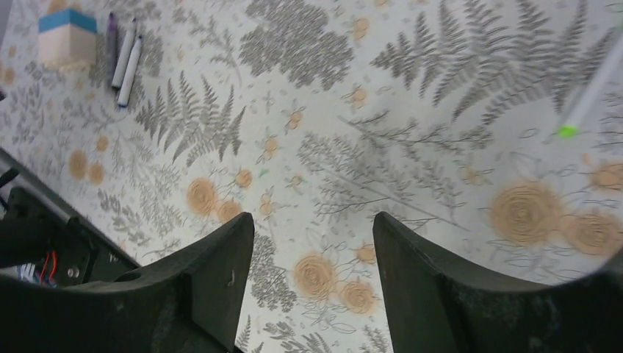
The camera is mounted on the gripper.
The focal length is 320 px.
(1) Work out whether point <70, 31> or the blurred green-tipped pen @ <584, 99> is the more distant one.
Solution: point <70, 31>
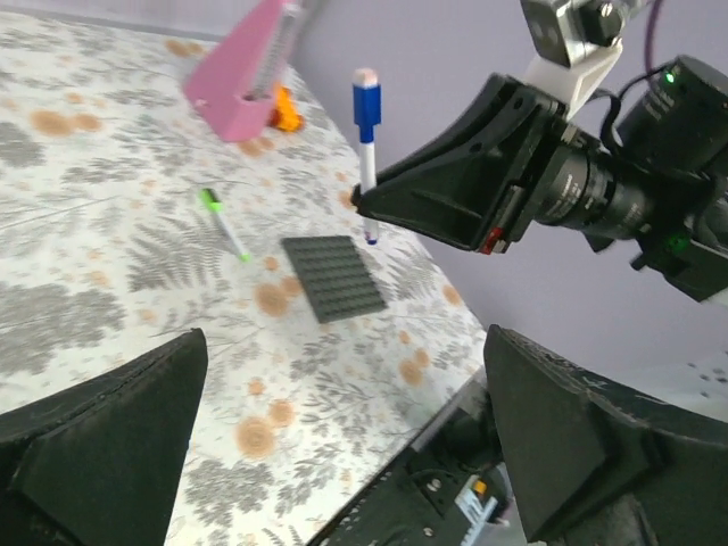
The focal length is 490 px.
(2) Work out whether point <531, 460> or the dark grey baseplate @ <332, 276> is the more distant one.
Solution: dark grey baseplate @ <332, 276>
